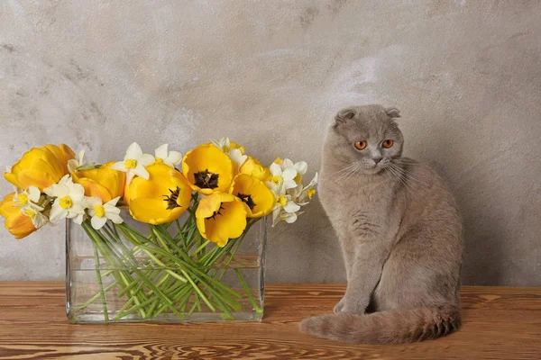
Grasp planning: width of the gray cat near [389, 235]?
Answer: about 0.2 m
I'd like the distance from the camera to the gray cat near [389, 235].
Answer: about 1.3 m
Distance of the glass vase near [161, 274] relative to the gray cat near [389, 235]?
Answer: about 0.3 m
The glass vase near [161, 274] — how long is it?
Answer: about 0.3 m
